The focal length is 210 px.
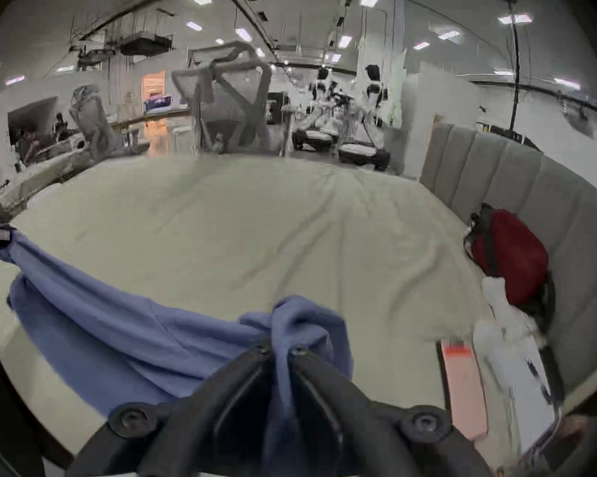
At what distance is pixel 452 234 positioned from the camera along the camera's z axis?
1.767 ft

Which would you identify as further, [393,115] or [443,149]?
[393,115]

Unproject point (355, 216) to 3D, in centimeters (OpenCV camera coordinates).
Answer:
(15.2, -6.0, 54.3)

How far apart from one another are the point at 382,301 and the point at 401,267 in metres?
0.115

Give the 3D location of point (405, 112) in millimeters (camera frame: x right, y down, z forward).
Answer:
(1540, -1795, 2367)

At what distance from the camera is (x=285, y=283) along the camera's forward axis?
0.324 metres

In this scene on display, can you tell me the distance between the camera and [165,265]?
0.314m

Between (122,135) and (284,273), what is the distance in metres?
1.974

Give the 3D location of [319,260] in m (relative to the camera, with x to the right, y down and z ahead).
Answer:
(0.039, 0.041, 0.380)

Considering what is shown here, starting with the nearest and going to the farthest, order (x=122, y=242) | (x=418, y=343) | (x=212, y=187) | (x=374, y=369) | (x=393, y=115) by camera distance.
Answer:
1. (x=374, y=369)
2. (x=418, y=343)
3. (x=122, y=242)
4. (x=212, y=187)
5. (x=393, y=115)

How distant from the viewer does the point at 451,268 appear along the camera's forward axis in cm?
40.4

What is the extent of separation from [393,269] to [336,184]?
442 millimetres

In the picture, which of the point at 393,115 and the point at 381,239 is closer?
the point at 381,239

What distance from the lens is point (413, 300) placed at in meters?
0.320

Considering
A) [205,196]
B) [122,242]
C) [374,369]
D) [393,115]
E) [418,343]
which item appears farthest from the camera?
[393,115]

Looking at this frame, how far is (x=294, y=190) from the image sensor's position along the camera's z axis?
640 millimetres

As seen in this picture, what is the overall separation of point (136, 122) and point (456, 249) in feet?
8.321

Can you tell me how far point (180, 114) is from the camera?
57.38 inches

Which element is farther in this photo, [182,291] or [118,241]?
[118,241]

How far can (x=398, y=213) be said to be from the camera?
1.969 feet

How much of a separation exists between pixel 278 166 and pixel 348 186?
312 millimetres

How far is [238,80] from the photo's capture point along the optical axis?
0.713 m

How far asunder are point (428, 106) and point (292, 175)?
109.55 inches
